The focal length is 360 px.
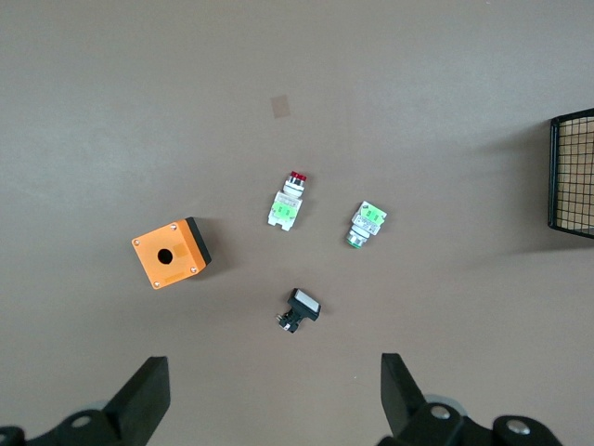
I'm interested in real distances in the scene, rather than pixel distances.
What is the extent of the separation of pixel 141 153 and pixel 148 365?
0.46 meters

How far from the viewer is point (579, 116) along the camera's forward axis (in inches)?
17.90

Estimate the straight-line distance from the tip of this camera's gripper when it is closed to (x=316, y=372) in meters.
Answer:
0.45

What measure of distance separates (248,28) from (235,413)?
59.6cm

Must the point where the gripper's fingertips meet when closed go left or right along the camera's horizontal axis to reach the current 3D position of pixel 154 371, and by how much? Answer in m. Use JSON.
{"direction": "left", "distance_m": 0.045}

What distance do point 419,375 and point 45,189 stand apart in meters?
0.65

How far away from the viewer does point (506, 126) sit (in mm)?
503

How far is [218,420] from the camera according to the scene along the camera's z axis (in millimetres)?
601

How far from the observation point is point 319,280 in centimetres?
55.2

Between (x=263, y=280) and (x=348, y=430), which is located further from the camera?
(x=348, y=430)

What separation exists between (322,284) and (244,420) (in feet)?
0.89

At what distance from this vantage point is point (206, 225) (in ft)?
1.79

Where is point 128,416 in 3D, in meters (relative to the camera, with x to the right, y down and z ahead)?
(-0.055, 0.061, 0.115)

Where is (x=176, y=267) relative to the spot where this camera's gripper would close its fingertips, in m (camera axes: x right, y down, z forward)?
(-0.159, -0.007, 0.328)

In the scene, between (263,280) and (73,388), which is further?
(73,388)

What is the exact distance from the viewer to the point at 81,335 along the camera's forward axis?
1.922ft

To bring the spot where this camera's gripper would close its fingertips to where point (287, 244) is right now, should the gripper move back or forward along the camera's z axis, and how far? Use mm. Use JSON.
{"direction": "forward", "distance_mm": 381}

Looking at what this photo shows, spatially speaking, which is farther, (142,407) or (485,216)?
(485,216)

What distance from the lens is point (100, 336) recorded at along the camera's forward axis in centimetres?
58.5

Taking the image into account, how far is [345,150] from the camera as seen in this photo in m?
0.52

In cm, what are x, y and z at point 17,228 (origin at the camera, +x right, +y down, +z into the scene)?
(-44.4, 0.2, 56.0)

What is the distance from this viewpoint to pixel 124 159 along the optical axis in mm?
534

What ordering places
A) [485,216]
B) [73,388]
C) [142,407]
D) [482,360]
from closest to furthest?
[142,407], [485,216], [482,360], [73,388]

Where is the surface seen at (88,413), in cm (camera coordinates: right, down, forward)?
(-6.2, 5.5, 10.5)

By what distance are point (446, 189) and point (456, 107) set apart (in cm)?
11.4

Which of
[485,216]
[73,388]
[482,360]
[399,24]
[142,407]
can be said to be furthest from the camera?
[73,388]

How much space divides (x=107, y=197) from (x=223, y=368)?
325mm
